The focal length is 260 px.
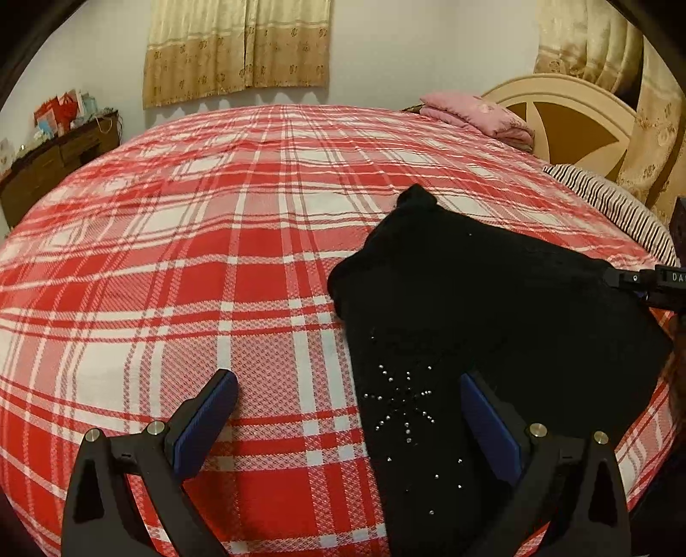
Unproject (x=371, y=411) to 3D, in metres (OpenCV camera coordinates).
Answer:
(0.011, 0.048, 0.102)

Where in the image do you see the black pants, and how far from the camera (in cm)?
(471, 308), 13.4 cm

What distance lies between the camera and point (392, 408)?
0.336 feet

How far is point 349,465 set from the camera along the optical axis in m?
0.09

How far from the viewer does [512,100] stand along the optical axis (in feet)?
3.26

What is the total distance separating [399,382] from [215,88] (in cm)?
226.0

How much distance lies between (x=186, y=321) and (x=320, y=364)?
0.260 ft

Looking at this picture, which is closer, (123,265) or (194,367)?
(194,367)

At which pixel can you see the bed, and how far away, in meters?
[171, 257], 0.163 meters

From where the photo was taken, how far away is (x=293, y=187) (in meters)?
0.26

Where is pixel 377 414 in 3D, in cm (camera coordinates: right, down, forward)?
(1.4, 4.9, 10.1)

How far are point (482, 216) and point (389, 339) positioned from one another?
0.22m

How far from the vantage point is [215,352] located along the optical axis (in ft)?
0.39

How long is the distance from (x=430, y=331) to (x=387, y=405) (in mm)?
43

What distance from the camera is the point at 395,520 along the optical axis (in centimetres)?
7.1

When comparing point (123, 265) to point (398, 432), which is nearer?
point (398, 432)

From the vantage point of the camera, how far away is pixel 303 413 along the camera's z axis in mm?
106

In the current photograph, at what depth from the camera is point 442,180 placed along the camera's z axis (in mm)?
325

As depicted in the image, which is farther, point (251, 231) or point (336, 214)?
point (336, 214)
